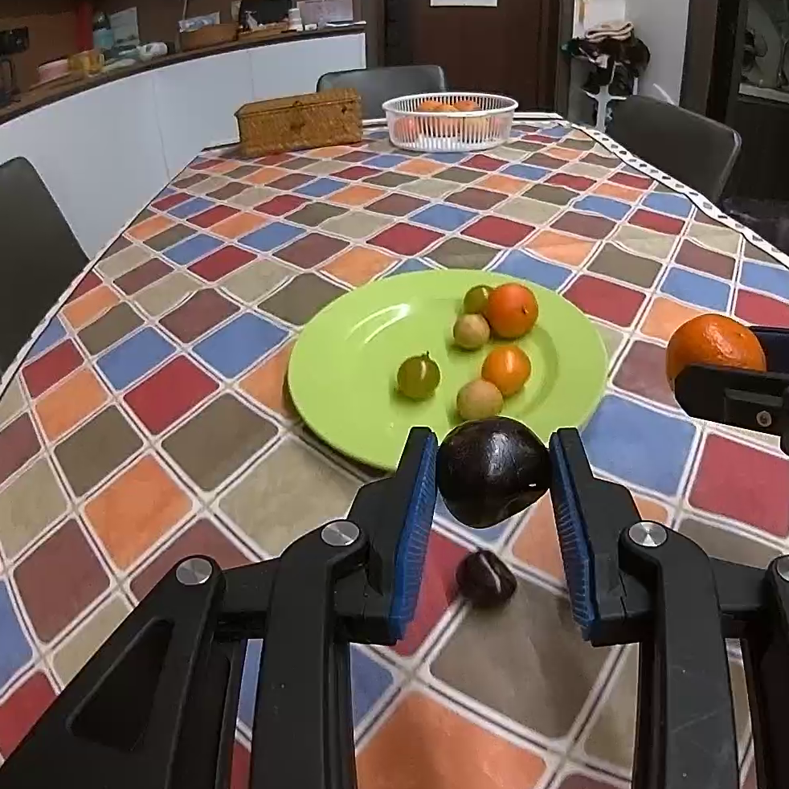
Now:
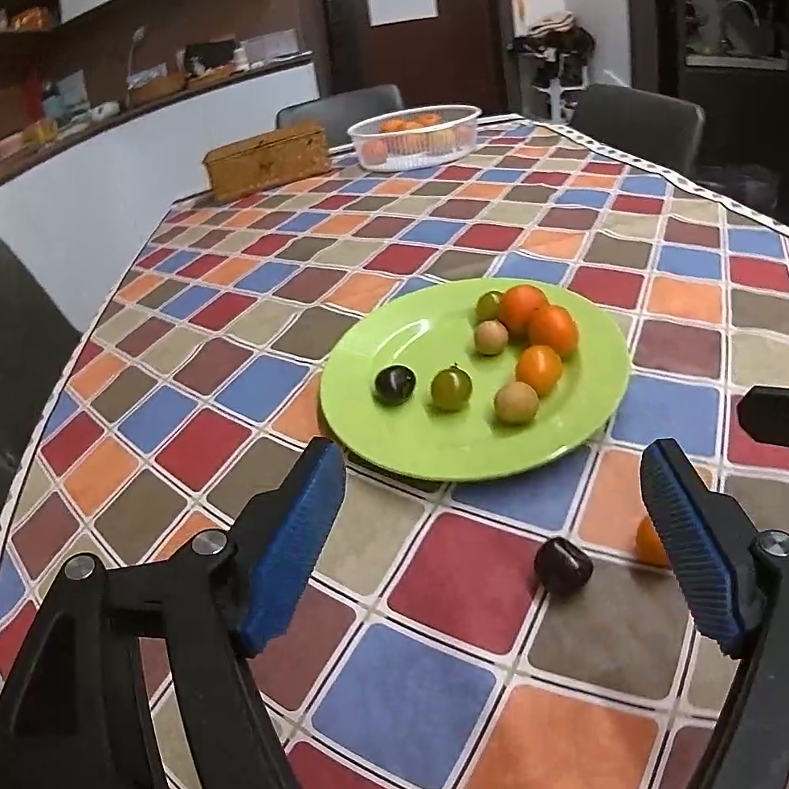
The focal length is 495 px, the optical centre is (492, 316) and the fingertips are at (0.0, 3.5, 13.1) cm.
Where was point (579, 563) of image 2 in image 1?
[502, 581]
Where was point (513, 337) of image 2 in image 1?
[493, 335]
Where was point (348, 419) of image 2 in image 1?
[309, 389]
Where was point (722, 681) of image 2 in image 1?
[625, 735]
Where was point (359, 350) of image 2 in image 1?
[338, 323]
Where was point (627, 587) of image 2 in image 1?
[549, 616]
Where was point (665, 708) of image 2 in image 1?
[558, 749]
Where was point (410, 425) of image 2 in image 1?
[370, 406]
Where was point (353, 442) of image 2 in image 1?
[308, 413]
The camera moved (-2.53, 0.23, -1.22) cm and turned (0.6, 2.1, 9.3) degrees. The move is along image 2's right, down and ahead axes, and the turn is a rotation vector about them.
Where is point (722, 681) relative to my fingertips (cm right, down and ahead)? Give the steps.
In image 1: (625, 735)
Lens distortion: too large to triangulate
Depth by eye: about 16.1 cm
Right of the camera: about 10.5 cm
Down from the camera: about 16.6 cm
Offset = (right, down, depth) - fingertips = (10.5, 16.6, 16.1) - (0.0, 3.5, 13.1) = (10.5, 13.1, 3.0) cm
If I closed now, would that point be between the fingertips? no
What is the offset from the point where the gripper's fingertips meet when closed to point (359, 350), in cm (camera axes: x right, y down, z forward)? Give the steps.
In image 1: (338, 323)
Lens distortion: small
Corrected for the turn = (338, 323) rotated by (-0.6, -2.1, -9.3) degrees = (321, 355)
Parallax in x = 321 - 359 = -38 px
Pixels from centre = 321 - 492 = -171 px
Depth = (focal length * move right - pixels from centre * move ahead) / parallax = (495 * (-2.53) - (-171) * (-1.22)) / (-38) = (-1252.35 - 208.62) / (-38) = -1460.97 / (-38) = 38.4 cm
Right of the camera: about -10.6 cm
Down from the camera: about 2.8 cm
Offset = (right, down, depth) - fingertips = (-10.6, 2.8, 38.4) - (0.0, 3.5, 13.1) = (-10.6, -0.7, 25.3) cm
If I closed now, would that point be between the fingertips? no
